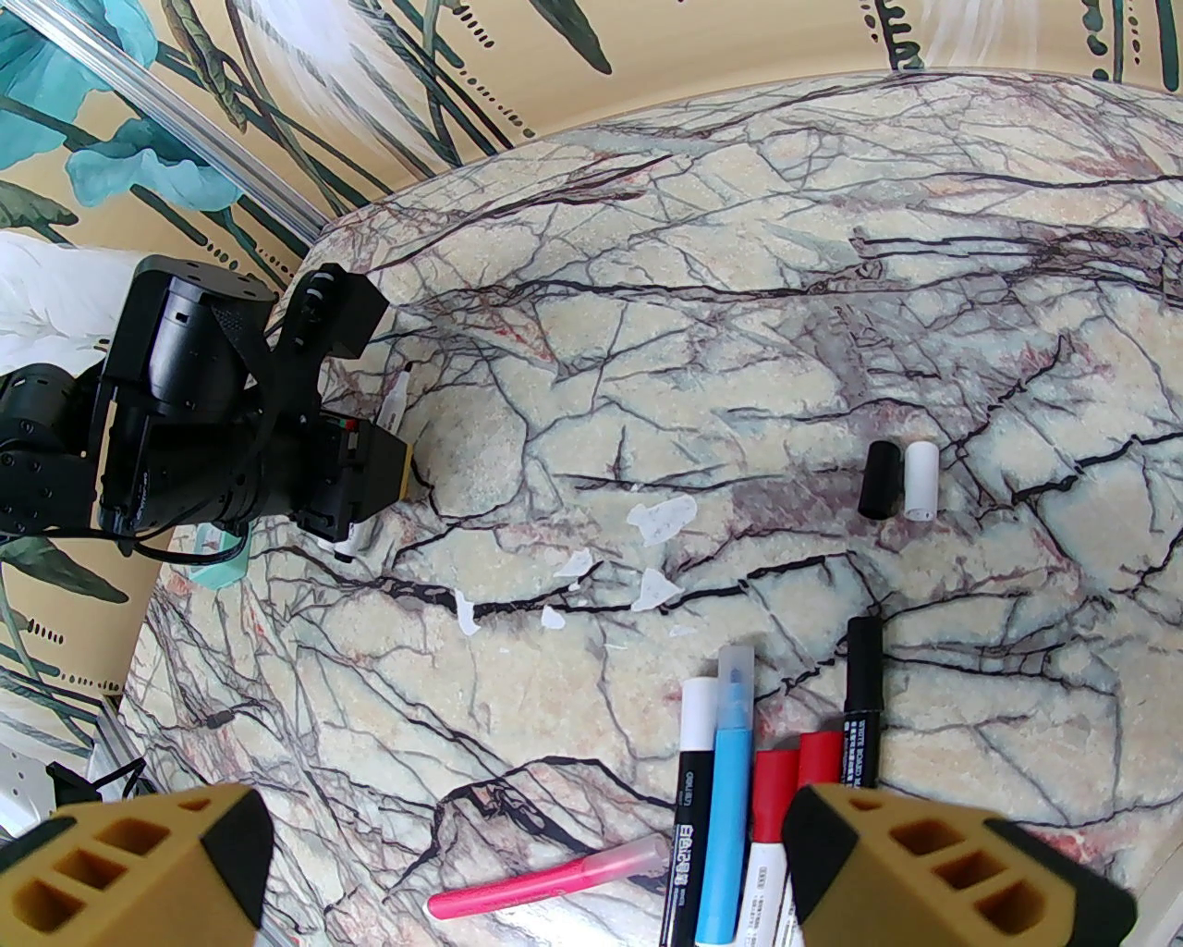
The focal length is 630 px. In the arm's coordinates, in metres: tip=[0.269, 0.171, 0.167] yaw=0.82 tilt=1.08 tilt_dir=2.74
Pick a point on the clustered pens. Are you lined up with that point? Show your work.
Clustered pens: pixel (731, 786)
Spot straight below the gripper: (768, 771)
Error right in the image: about -0.013 m
Error up in the image: about -0.004 m
Image right, in the arm's axes = (cos(yaw), sin(yaw)) = (cos(0.82), sin(0.82)) = (0.682, 0.731)
Image up, in the arm's axes = (-sin(yaw), cos(yaw)) = (-0.731, 0.682)
Move = error right * image right + error up * image up = -0.013 * (0.682, 0.731) + (-0.004) * (-0.731, 0.682) = (-0.006, -0.012) m
Goal = tip + move = (0.269, 0.171) + (-0.006, -0.012) = (0.263, 0.159) m
Length of the move = sqrt((-0.006)^2 + (-0.012)^2) = 0.013 m
Lined up (within 0.02 m)? 0.013 < 0.02, so yes
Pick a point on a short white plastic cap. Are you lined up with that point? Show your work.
Short white plastic cap: pixel (920, 482)
Spot straight below the gripper: (768, 771)
Error right in the image: about 0.083 m
Error up in the image: about 0.101 m
Image right, in the arm's axes = (cos(yaw), sin(yaw)) = (cos(0.82), sin(0.82)) = (0.682, 0.731)
Image up, in the arm's axes = (-sin(yaw), cos(yaw)) = (-0.731, 0.682)
Move = error right * image right + error up * image up = 0.083 * (0.682, 0.731) + 0.101 * (-0.731, 0.682) = (-0.017, 0.130) m
Goal = tip + move = (0.269, 0.171) + (-0.017, 0.130) = (0.252, 0.301) m
Length of the move = sqrt((-0.017)^2 + 0.130^2) = 0.131 m
Lined up (within 0.02 m)? 0.131 >= 0.02, so no
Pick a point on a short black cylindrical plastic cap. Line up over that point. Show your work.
Short black cylindrical plastic cap: pixel (880, 479)
Spot straight below the gripper: (768, 771)
Error right in the image: about 0.067 m
Error up in the image: about 0.109 m
Image right, in the arm's axes = (cos(yaw), sin(yaw)) = (cos(0.82), sin(0.82)) = (0.682, 0.731)
Image up, in the arm's axes = (-sin(yaw), cos(yaw)) = (-0.731, 0.682)
Move = error right * image right + error up * image up = 0.067 * (0.682, 0.731) + 0.109 * (-0.731, 0.682) = (-0.034, 0.123) m
Goal = tip + move = (0.269, 0.171) + (-0.034, 0.123) = (0.235, 0.294) m
Length of the move = sqrt((-0.034)^2 + 0.123^2) = 0.128 m
Lined up before moving (within 0.02 m)? 0.128 >= 0.02, so no
